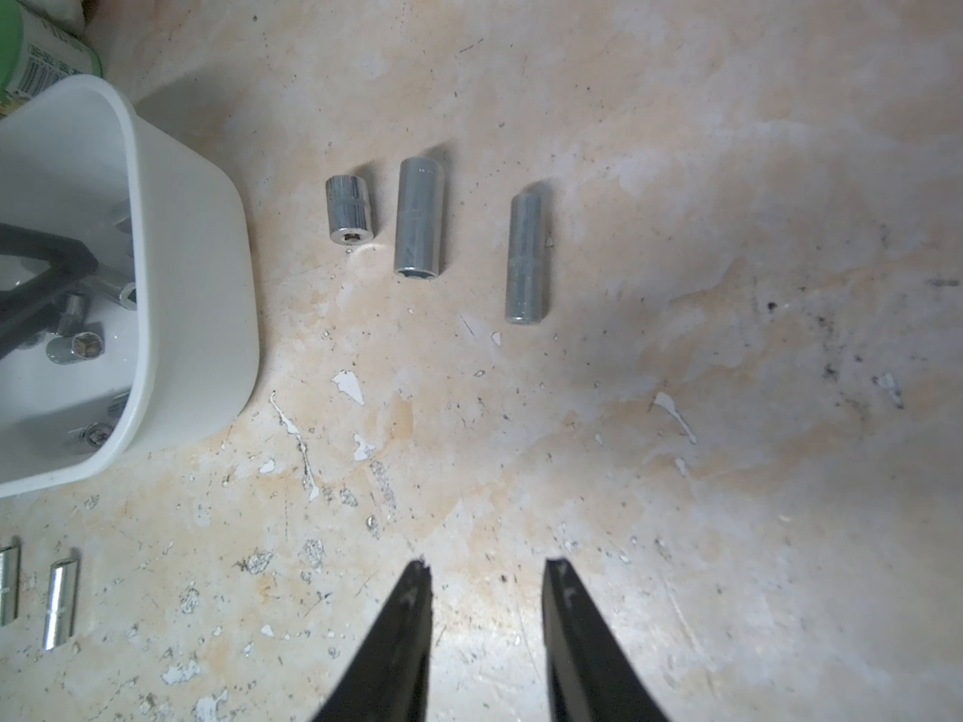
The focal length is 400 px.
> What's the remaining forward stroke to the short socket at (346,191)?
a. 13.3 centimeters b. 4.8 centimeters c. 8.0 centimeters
a
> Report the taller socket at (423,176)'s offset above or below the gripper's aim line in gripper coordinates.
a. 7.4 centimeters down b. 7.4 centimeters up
b
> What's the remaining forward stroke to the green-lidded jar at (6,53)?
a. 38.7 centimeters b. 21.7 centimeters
b
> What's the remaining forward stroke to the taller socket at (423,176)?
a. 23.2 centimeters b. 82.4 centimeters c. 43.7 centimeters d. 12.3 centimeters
d
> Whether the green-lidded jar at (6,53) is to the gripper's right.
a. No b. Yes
a
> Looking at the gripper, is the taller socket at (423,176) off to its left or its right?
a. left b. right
a
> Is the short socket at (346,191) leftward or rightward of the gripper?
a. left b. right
a
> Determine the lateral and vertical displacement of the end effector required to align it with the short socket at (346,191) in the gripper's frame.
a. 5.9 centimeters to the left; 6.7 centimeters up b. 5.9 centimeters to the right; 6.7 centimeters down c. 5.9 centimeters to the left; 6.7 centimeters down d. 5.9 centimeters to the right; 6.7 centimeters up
a
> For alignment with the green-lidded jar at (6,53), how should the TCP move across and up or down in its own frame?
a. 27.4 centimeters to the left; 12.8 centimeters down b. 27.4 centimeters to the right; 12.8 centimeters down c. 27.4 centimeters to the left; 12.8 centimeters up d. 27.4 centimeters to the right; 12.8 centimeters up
c
